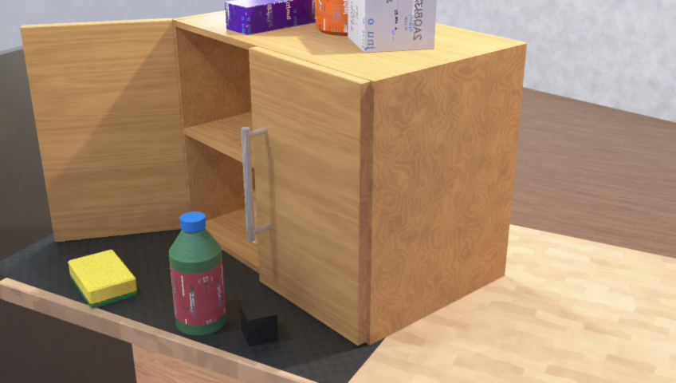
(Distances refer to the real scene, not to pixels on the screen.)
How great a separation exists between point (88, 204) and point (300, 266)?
0.385 meters

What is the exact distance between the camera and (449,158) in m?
0.957

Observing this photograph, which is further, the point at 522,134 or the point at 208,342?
the point at 522,134

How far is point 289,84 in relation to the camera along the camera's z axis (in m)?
0.925

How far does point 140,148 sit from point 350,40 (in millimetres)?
378

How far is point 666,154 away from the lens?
3.499 m

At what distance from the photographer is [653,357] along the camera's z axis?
0.946 meters

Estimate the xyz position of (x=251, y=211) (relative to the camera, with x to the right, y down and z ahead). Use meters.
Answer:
(-0.109, 0.026, 1.008)

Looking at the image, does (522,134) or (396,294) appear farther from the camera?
(522,134)

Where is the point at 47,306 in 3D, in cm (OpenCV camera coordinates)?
(-39.2, 15.4, 107.5)

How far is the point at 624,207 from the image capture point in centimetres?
299.2

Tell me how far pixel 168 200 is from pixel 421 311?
446 mm

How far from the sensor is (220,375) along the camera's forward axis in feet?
6.758

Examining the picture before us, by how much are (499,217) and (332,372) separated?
1.049ft

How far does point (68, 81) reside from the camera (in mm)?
1122

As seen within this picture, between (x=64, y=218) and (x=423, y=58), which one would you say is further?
(x=64, y=218)

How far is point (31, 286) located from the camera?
3.604 feet
